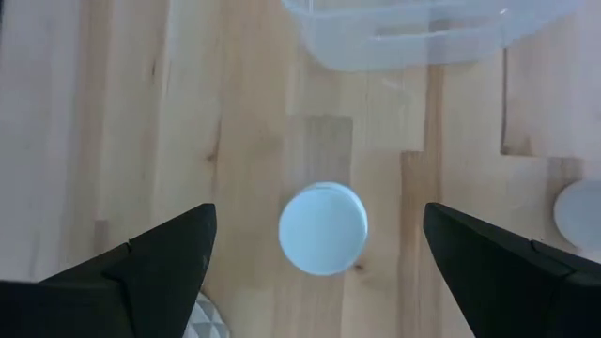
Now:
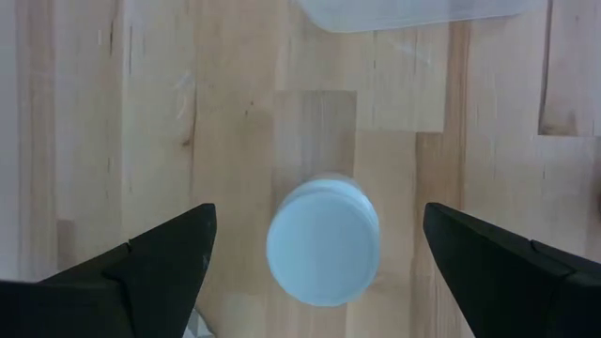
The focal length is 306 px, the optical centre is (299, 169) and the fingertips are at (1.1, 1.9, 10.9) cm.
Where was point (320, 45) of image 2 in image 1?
[323, 80]
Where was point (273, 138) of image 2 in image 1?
[283, 154]
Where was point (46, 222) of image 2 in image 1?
[86, 221]
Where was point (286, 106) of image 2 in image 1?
[294, 128]
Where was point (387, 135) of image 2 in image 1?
[377, 153]
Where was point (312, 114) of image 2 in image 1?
[315, 135]
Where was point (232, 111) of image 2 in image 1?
[249, 131]
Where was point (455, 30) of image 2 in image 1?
[432, 70]
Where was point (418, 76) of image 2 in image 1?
[402, 106]
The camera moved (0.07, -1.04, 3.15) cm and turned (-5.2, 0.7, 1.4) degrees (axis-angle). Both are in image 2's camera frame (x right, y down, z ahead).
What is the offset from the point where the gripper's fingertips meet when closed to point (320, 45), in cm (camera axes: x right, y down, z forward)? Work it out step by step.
Same point in image 1: (323, 80)
Lens distortion: small
Without the rotation = (323, 80) rotated by (5.2, -0.7, -1.4) degrees = (317, 49)
Shift in y = 49 - 45 = 4 px, too small to triangulate
Depth ~ 15.5 cm
Right of the camera = (x - centre x) * depth / focal length = (320 - 299) * 15.5 / 306 = 1.1 cm
Down from the camera = (y - centre y) * depth / focal length = (45 - 169) * 15.5 / 306 = -6.3 cm
Offset = (right, down, depth) - fingertips = (1.1, -6.3, 15.5) - (1.1, 1.9, 10.9) = (0.0, -8.2, 4.6) cm
Would the fingertips close on that exact spot? no
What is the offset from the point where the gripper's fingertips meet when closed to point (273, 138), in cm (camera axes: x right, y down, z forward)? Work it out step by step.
Same point in image 1: (283, 154)
Lens distortion: small
Without the rotation = (283, 154) rotated by (5.2, -0.7, -1.4) degrees = (278, 126)
Shift in y = 126 - 138 = -12 px
Pixels from centre = 126 - 169 = -43 px
Depth = (focal length * move down - pixels from centre * move ahead) / shift = (306 * (-1.04) - (-43) * 3.15) / (-12) = (-318.24 - (-135.45)) / (-12) = -182.79 / (-12) = 15.2 cm
Right of the camera = (x - centre x) * depth / focal length = (273 - 299) * 15.2 / 306 = -1.3 cm
Down from the camera = (y - centre y) * depth / focal length = (138 - 169) * 15.2 / 306 = -1.5 cm
Offset = (right, down, depth) - fingertips = (-1.3, -1.5, 15.2) - (1.1, 1.9, 10.9) = (-2.4, -3.4, 4.3) cm
Would the fingertips close on that exact spot? no
